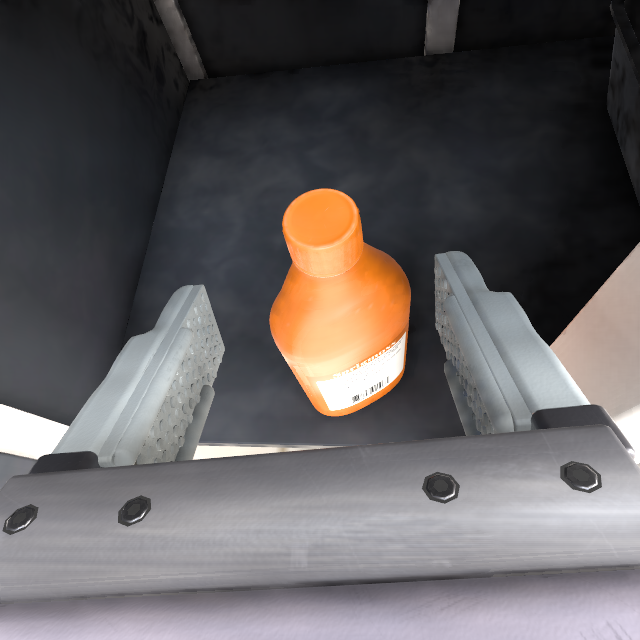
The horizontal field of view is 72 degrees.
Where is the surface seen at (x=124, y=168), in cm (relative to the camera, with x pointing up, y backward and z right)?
(17.5, -50.9, -22.6)

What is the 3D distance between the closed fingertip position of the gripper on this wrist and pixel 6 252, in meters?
0.32

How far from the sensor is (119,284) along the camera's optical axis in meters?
0.49

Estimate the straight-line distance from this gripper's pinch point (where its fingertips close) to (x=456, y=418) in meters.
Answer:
0.30

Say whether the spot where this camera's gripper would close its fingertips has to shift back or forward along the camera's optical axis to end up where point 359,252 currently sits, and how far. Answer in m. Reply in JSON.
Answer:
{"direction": "forward", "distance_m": 0.073}

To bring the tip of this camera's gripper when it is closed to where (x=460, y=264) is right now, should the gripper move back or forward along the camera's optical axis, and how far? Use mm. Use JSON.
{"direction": "back", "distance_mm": 22}

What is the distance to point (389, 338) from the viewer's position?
0.31 m

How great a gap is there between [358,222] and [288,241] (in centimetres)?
3.5

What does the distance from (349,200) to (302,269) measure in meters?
0.04

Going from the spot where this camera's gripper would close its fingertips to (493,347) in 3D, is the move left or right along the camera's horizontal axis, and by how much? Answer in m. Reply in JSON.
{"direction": "right", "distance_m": 0.038}

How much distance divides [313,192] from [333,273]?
4.2 cm

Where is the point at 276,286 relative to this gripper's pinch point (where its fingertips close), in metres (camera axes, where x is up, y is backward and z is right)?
(0.033, -0.345, -0.050)

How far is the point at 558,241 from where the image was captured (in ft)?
1.55

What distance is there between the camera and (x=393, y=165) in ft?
1.81

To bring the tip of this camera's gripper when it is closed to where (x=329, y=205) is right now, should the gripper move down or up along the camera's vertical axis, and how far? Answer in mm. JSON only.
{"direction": "up", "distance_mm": 51}

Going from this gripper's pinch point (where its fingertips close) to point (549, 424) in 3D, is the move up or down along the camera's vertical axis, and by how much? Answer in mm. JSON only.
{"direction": "down", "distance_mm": 23}

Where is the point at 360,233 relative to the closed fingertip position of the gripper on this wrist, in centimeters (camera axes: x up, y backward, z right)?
(3.8, -6.5, 1.9)

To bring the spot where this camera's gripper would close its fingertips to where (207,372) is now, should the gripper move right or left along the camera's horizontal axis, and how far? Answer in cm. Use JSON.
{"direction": "left", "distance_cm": 3.8}

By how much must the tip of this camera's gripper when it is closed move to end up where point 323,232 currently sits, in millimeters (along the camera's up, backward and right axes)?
(36, -57, 1)

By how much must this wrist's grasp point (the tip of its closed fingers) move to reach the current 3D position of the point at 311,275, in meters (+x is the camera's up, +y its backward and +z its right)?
(0.018, -0.075, -0.005)
